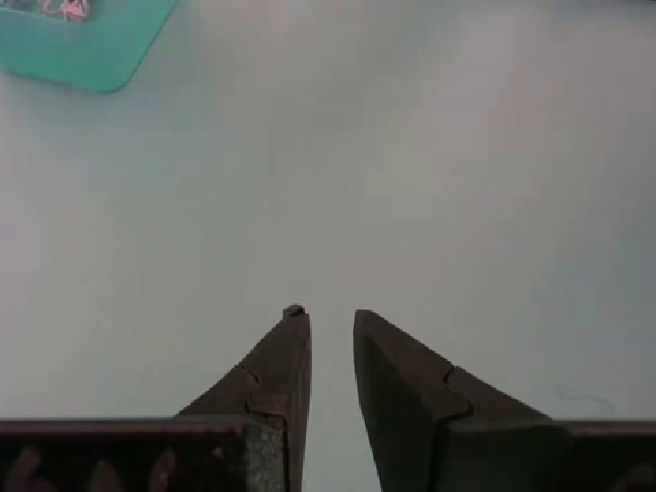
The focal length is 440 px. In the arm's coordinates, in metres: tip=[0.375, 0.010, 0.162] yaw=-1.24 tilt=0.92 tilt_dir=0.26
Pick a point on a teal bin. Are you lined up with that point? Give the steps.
Teal bin: at (85, 55)
Where the gripper would land if lowered straight down: (287, 438)
Offset right in the picture ≈ -0.153 m
Offset up in the picture ≈ 0.247 m
Picture right, in the arm's axes = (cos(yaw), sin(yaw)) = (cos(-1.24), sin(-1.24)) = (0.325, -0.946)
Picture up, in the arm's axes = (-sin(yaw), cos(yaw)) = (0.946, 0.325)
Move = offset right × picture right + offset up × picture up = -0.153 × (0.325, -0.946) + 0.247 × (0.946, 0.325) = (0.184, 0.225) m
Target = tip + move = (0.375, 0.010) + (0.184, 0.225) = (0.559, 0.235) m
Distance to move = √(0.184² + 0.225²) = 0.291 m
Lined up (within 0.02 m)? 0.291 ≥ 0.02, so no
